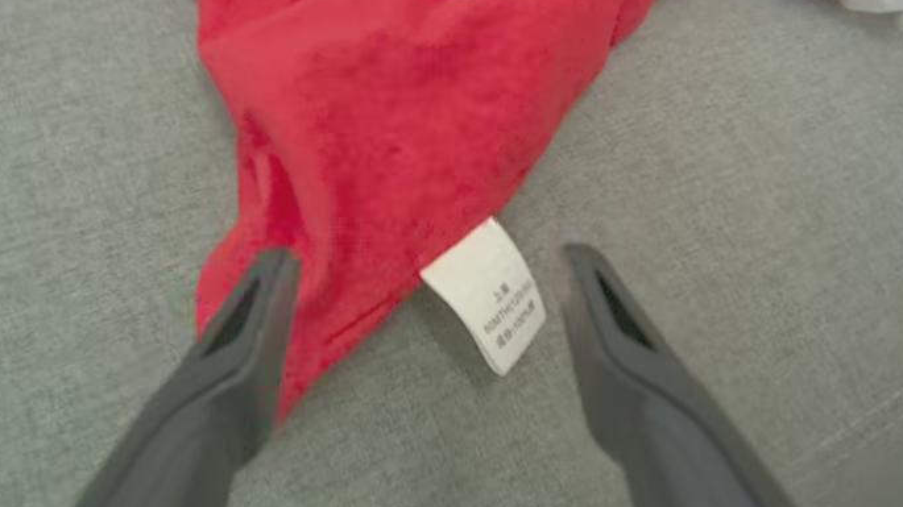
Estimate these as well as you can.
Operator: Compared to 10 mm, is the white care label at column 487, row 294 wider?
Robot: Yes.
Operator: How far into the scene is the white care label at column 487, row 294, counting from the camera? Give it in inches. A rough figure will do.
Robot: About 6 in.
